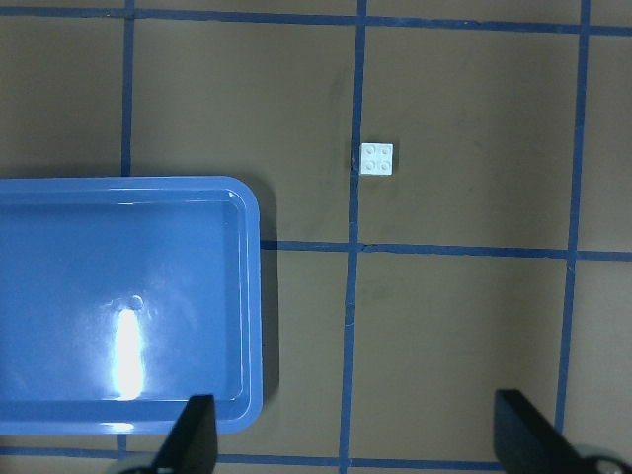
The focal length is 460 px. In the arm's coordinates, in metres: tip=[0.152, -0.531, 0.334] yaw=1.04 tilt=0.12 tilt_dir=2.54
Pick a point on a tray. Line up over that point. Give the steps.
Tray: pixel (119, 297)
Spot straight below the gripper: (328, 292)
Gap right in the image ~ -0.226 m
Gap up in the image ~ 0.000 m
Image right, in the arm's axes = (cos(yaw), sin(yaw)) = (cos(1.04), sin(1.04)) = (0.506, 0.862)
Image up, in the arm's axes = (-sin(yaw), cos(yaw)) = (-0.862, 0.506)
Move = gap right * image right + gap up * image up = -0.226 * (0.506, 0.862) + 0.000 * (-0.862, 0.506) = (-0.114, -0.195) m
Target = tip + move = (0.152, -0.531) + (-0.114, -0.195) = (0.038, -0.726) m
Length of the move = sqrt((-0.114)**2 + (-0.195)**2) = 0.226 m
Lined up before the move (within 0.02 m)? 0.226 >= 0.02, so no
